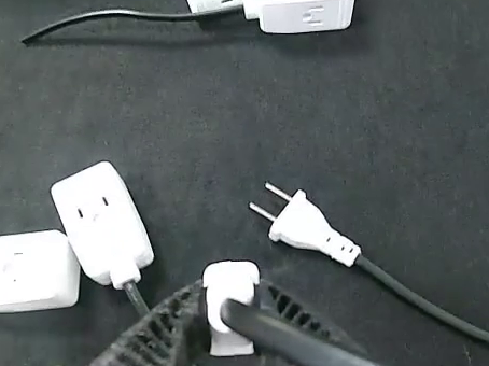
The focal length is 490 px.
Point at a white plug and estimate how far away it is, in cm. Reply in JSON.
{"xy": [27, 271], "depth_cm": 20.4}
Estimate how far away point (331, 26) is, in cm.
26.3
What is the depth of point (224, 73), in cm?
26.1
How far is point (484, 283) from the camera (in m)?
0.207
